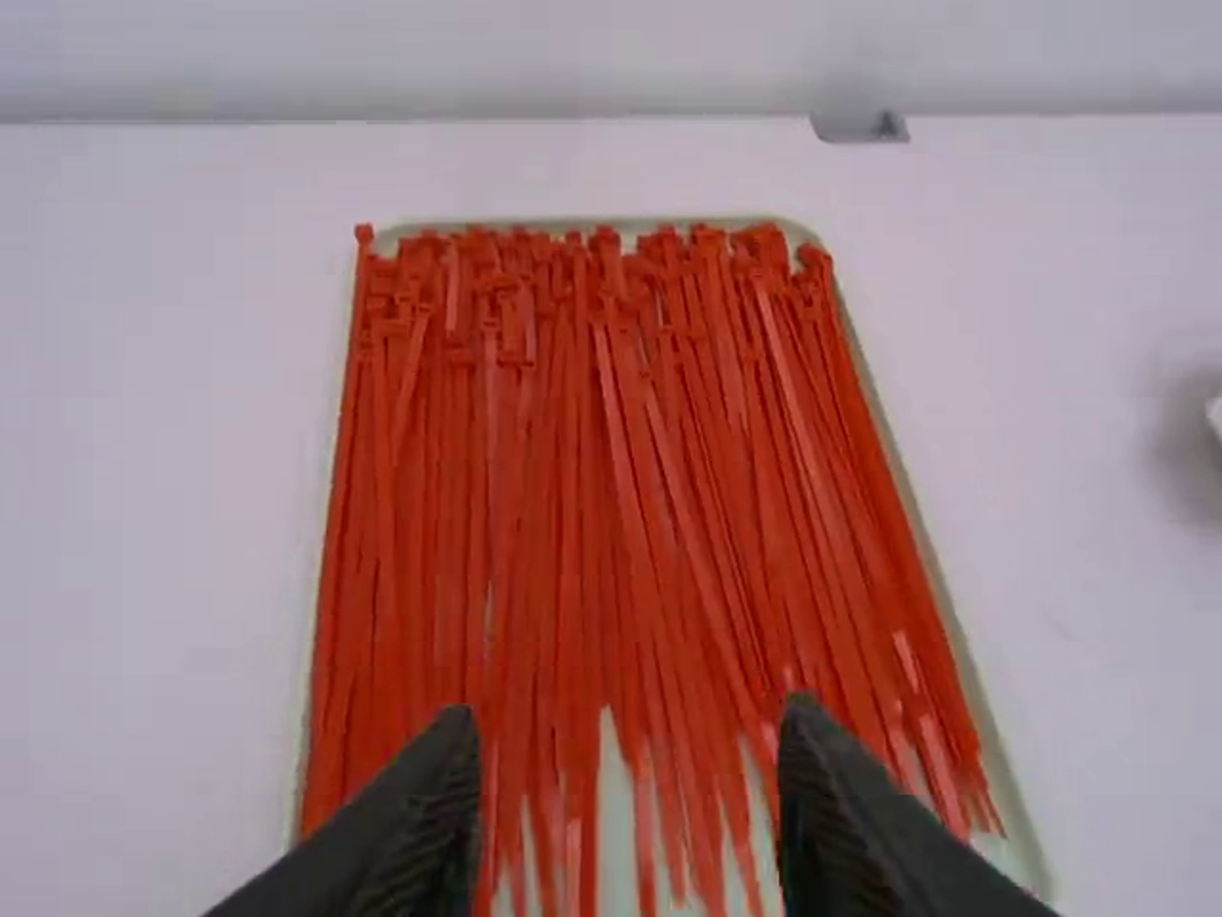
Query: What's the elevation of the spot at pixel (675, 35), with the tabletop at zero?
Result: It's 43mm up.
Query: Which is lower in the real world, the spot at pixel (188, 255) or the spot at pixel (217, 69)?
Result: The spot at pixel (188, 255) is lower.
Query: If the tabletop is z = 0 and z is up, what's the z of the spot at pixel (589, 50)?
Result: Its height is 33mm.
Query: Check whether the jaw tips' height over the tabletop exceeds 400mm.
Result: no
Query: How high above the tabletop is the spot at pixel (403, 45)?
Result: It's 36mm up.
